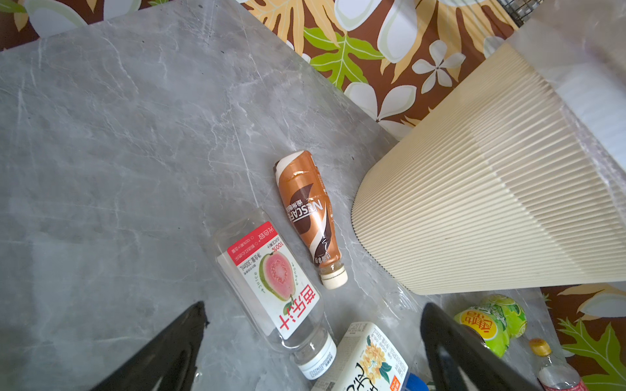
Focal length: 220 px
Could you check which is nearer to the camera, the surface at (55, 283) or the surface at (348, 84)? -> the surface at (55, 283)
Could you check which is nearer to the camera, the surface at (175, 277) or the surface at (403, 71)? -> the surface at (175, 277)
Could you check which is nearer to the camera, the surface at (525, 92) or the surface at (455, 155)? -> the surface at (525, 92)
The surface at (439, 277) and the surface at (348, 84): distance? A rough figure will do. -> 45 cm
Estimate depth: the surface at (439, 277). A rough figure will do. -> 30 cm
